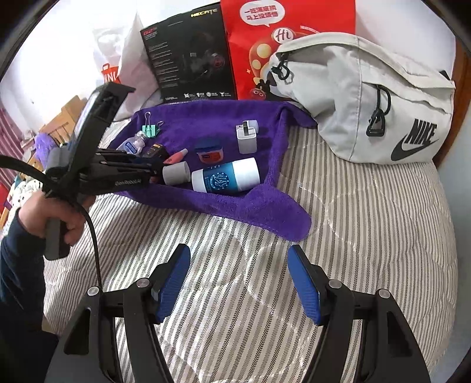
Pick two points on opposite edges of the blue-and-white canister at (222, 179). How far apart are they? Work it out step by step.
Real size ≈ 7.4 cm
Edges: (192, 187), (258, 172)
Apparent size = sqrt((258 - 192)^2 + (187 - 172)^2) = 68 px
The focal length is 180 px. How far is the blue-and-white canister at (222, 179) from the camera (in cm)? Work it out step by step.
Depth = focal length * real size / apparent size = 180 * 7.4 / 68 = 19.6 cm
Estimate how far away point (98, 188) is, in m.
0.129
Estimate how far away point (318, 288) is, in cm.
7.0
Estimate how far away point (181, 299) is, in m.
0.162
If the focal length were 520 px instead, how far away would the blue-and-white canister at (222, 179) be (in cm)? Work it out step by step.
Depth = focal length * real size / apparent size = 520 * 7.4 / 68 = 56.6 cm
